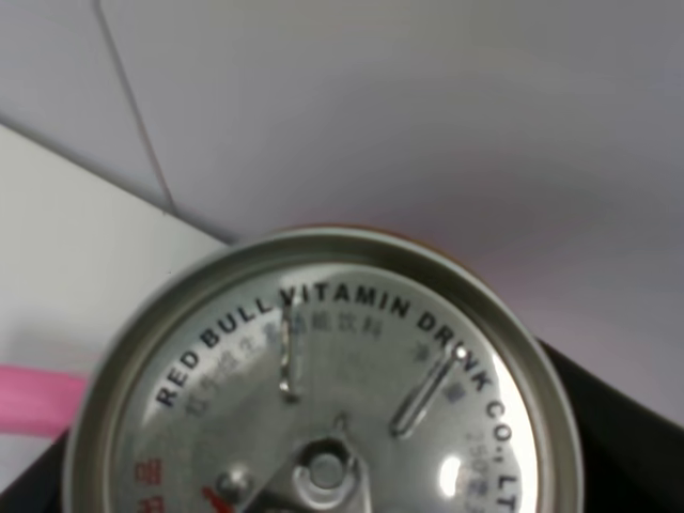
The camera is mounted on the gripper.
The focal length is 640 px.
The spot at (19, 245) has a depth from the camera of 25.9 centimetres.
